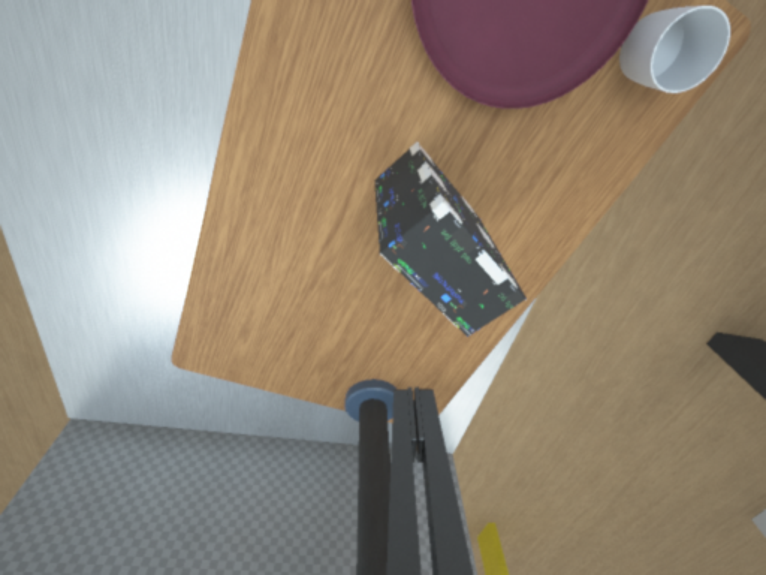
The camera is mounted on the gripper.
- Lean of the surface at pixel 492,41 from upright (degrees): 90
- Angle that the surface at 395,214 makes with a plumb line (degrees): 0
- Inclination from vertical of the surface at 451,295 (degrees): 90
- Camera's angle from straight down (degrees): 34
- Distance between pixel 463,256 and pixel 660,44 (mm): 296
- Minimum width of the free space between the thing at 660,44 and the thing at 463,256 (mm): 189
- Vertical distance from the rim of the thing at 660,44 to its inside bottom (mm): 51
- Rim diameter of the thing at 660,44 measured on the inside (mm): 60
